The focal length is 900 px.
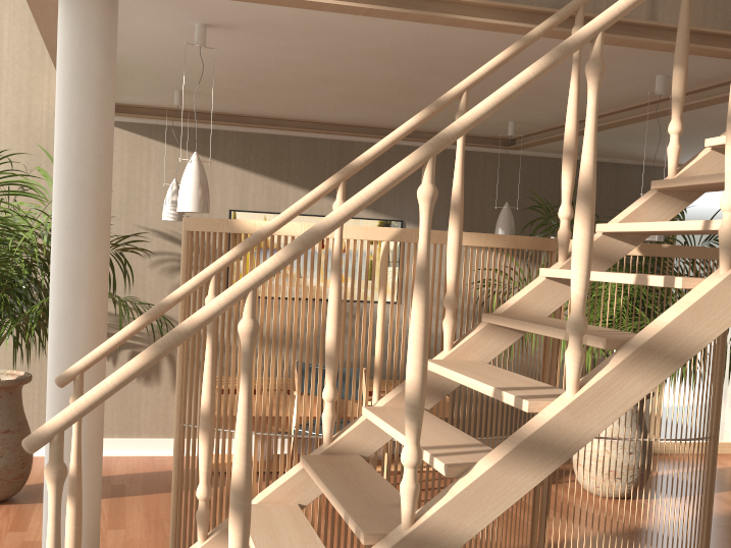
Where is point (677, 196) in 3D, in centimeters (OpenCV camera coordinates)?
(116, -29, 339)

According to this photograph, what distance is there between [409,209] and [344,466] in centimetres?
415

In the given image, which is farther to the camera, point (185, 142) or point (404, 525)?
point (185, 142)

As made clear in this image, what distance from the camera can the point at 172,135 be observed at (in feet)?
21.1

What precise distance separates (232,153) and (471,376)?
13.7ft

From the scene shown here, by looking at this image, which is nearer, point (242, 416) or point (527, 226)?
point (242, 416)

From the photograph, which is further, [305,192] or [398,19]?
[305,192]

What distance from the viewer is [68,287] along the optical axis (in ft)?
10.2

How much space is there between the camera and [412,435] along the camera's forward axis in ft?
7.21

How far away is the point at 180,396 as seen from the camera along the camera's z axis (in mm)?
3377

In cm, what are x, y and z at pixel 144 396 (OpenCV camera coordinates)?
(-160, 89, 645)

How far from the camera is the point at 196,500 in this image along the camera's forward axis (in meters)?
3.35

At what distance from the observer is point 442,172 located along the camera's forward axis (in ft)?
22.9

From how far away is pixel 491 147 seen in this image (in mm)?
6966

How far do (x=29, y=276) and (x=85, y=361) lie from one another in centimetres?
244

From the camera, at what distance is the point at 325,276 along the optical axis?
3.27 metres

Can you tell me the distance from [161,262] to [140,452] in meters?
1.38

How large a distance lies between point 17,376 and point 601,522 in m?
3.60

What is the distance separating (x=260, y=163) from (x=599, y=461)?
3.15 meters

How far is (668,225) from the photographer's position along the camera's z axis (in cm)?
287

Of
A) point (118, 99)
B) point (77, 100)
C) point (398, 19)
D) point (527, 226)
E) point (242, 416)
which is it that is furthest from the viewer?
point (527, 226)

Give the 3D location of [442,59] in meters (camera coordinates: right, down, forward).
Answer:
(0.37, -1.01, 4.34)

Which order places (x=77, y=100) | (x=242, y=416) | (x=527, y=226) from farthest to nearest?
(x=527, y=226), (x=77, y=100), (x=242, y=416)
